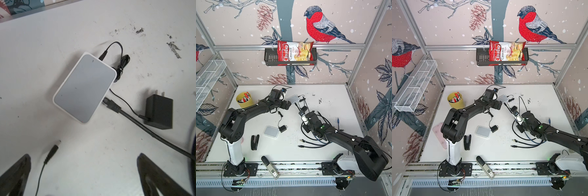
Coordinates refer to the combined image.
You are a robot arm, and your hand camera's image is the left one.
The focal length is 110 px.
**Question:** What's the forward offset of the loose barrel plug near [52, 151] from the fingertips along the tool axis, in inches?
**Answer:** Approximately 2.0 in.

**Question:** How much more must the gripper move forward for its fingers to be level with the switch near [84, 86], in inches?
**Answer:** That'd be 4.2 in.

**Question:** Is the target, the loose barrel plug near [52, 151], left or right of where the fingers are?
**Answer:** Left!

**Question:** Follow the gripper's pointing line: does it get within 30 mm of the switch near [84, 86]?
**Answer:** Yes

